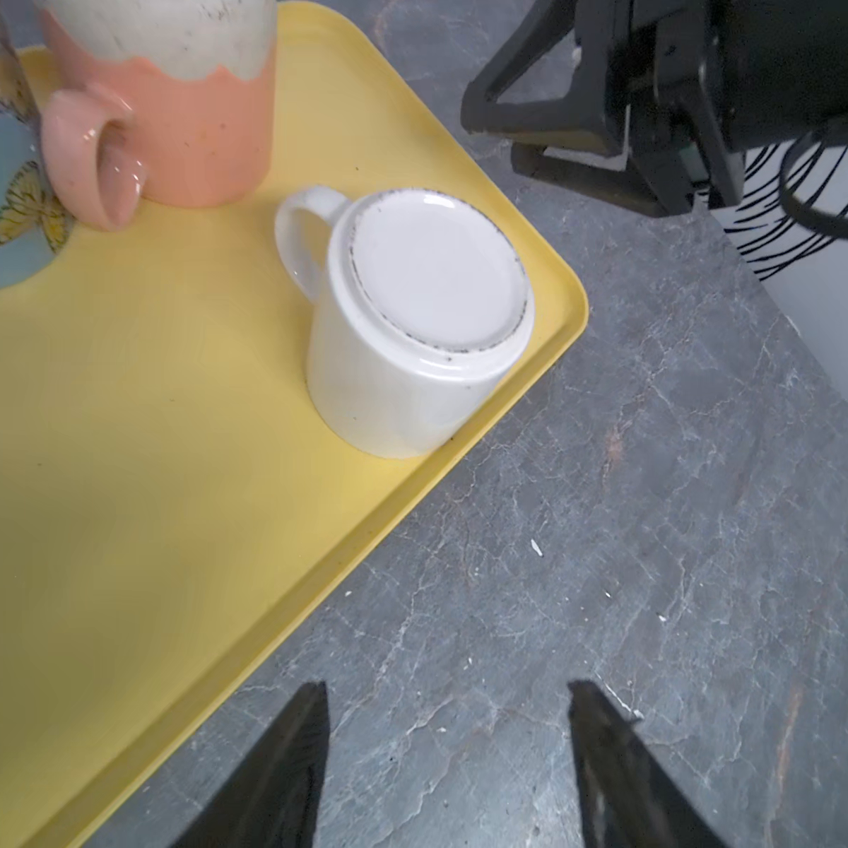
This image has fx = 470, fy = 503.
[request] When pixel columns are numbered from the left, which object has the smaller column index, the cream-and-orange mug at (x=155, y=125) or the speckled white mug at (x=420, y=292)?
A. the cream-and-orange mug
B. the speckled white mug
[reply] A
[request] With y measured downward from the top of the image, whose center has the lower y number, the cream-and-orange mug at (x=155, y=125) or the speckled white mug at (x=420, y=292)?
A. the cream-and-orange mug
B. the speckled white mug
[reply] A
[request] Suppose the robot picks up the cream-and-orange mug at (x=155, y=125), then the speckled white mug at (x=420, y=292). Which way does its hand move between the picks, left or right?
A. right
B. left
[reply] A
